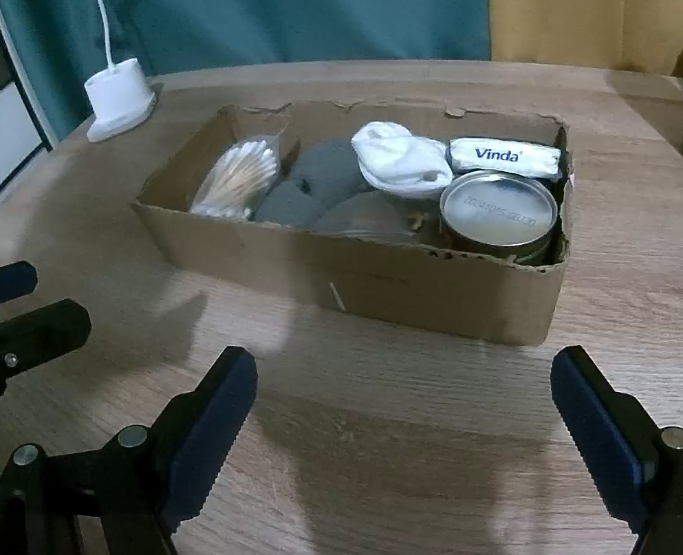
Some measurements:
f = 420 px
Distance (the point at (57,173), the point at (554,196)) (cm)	59.2
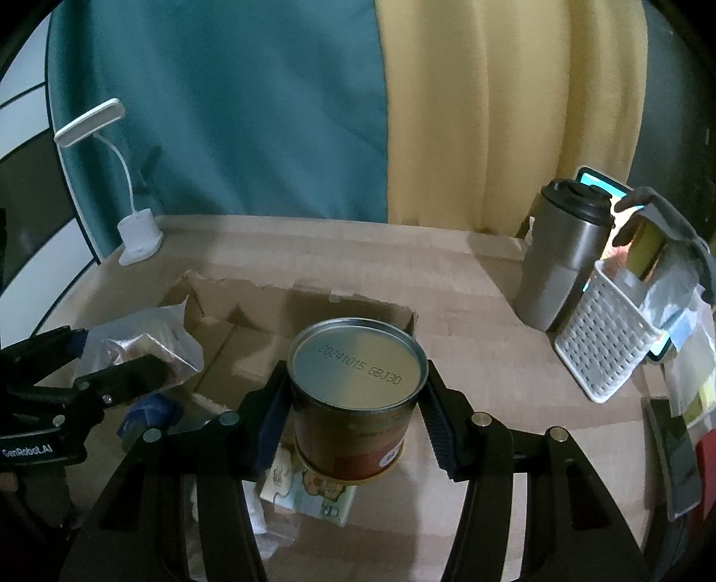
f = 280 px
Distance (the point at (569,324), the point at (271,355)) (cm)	32.0
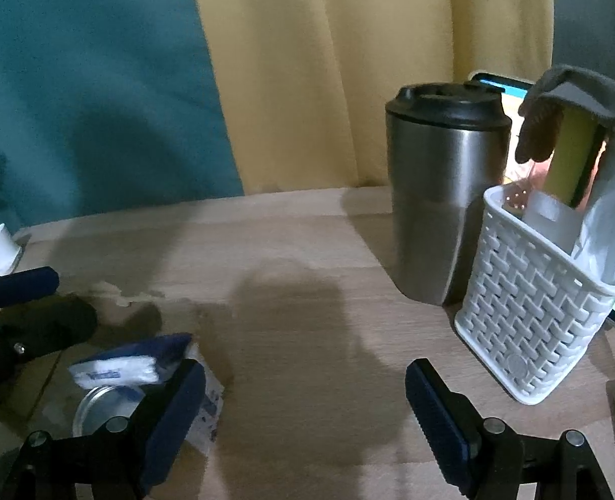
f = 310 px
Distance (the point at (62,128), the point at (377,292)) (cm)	51.7
